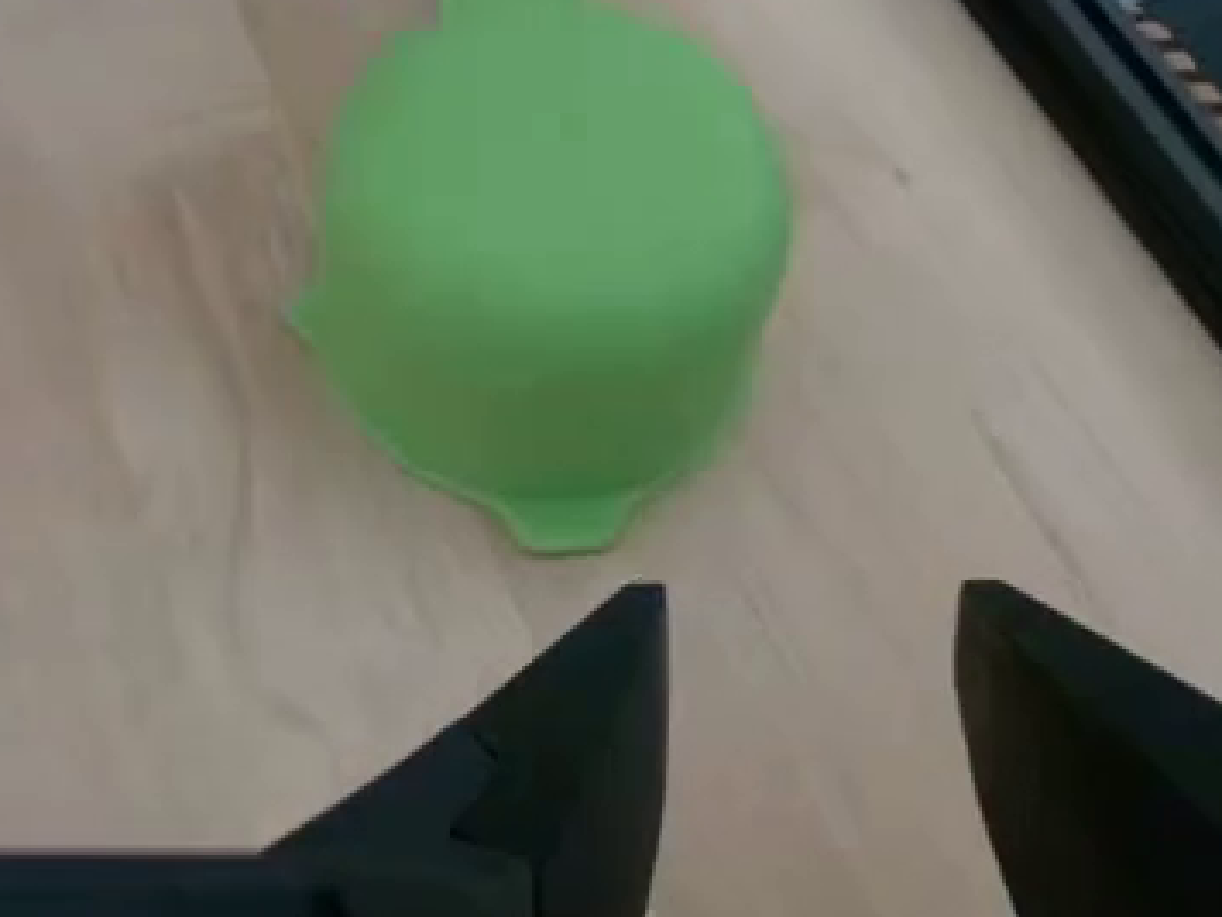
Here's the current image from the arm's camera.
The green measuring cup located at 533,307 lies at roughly 15.0 centimeters from the camera.
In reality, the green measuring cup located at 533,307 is 6.7 centimeters wide.
